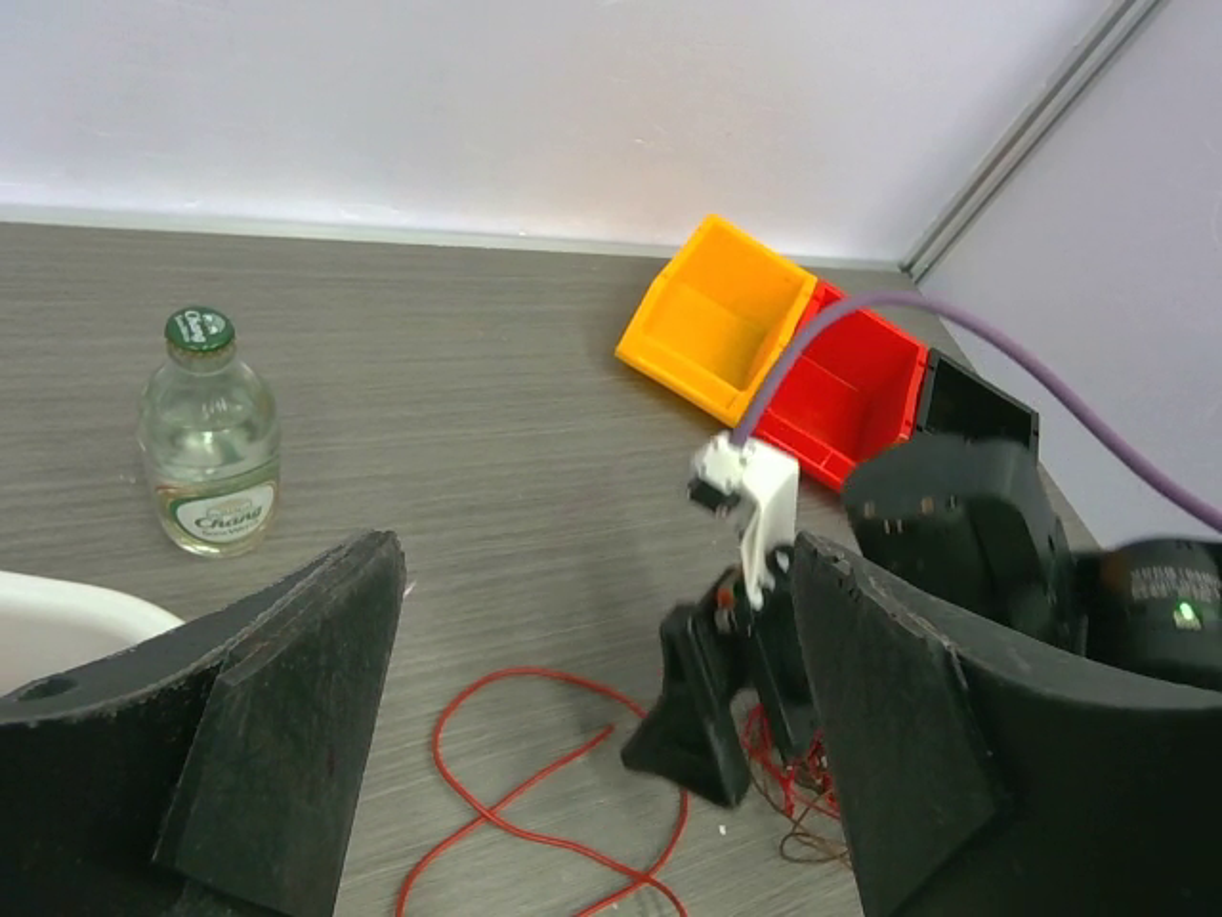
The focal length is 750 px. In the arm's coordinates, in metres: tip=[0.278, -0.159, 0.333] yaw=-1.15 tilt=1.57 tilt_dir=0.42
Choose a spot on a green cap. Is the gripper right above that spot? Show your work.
Green cap: at (197, 329)
Going straight down, the gripper lands at: (397, 876)
Error right in the image ≈ -0.140 m
Error up in the image ≈ 0.178 m
Image right, in the arm's axes = (cos(yaw), sin(yaw)) = (cos(-1.15), sin(-1.15)) = (0.408, -0.913)
Image up, in the arm's axes = (-sin(yaw), cos(yaw)) = (0.913, 0.408)
Move = error right * image right + error up * image up = -0.140 * (0.408, -0.913) + 0.178 * (0.913, 0.408) = (0.105, 0.200) m
Target = tip + move = (0.278, -0.159) + (0.105, 0.200) = (0.383, 0.041) m
Length of the move = sqrt(0.105^2 + 0.200^2) = 0.226 m
Lined up (within 0.02 m)? 0.226 >= 0.02, so no
